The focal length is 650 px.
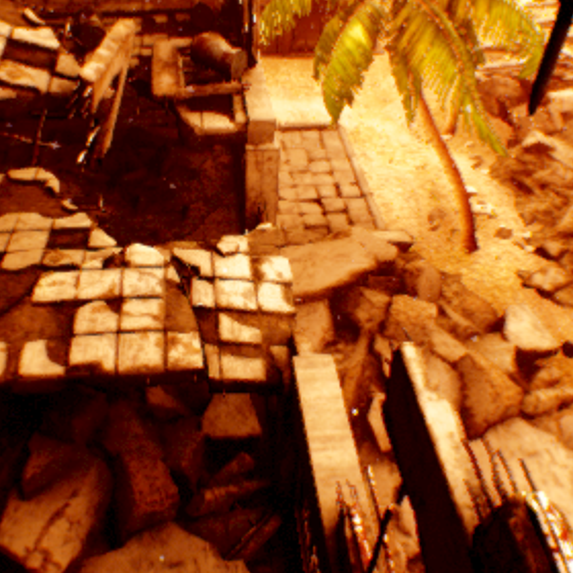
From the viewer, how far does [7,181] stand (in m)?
10.6

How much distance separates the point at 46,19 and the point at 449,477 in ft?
46.1

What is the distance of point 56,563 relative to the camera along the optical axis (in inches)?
298

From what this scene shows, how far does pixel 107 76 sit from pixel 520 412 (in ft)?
48.7

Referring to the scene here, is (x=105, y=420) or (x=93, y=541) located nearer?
(x=93, y=541)

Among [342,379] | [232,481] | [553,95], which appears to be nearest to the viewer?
[232,481]

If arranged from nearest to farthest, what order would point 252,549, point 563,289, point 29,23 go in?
point 29,23
point 252,549
point 563,289

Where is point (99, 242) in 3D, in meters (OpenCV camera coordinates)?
(-2.66, -0.63, 8.97)

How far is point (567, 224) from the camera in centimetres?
2370

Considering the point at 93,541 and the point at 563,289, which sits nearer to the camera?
the point at 93,541

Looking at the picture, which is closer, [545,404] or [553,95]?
[545,404]

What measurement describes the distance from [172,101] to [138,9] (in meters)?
4.68

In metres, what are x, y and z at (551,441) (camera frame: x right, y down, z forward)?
(6.52, 3.82, 17.38)

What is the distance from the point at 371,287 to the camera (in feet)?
63.7

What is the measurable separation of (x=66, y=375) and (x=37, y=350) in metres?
0.48

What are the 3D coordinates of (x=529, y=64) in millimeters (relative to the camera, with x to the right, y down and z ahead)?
(6800, -6369, 19182)

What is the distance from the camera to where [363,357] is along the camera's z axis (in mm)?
17463

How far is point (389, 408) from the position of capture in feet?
13.2

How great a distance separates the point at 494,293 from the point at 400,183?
21.3 feet

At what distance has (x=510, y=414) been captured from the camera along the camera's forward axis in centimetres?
1734

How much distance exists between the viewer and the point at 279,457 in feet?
27.9

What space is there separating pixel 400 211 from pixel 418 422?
22.0m

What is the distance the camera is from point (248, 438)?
977cm
